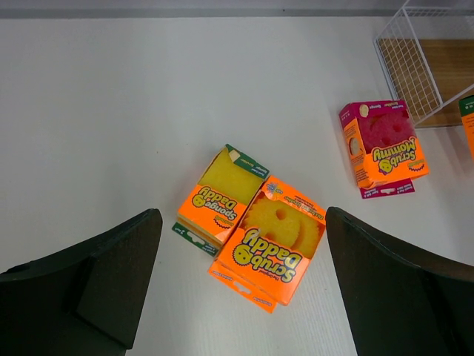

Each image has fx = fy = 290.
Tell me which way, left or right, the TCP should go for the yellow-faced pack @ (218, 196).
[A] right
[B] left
[B]
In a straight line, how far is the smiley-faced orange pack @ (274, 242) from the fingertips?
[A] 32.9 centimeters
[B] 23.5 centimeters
[B]
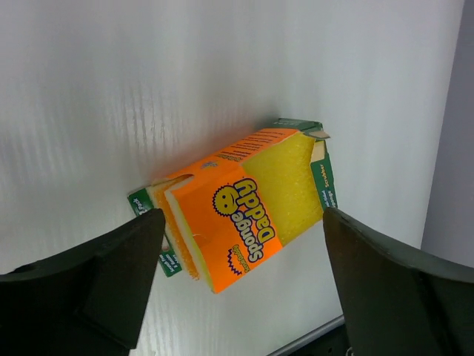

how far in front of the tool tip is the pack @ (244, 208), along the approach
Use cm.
1.6 centimeters
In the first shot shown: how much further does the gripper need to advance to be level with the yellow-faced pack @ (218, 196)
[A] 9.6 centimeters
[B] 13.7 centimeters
[B]
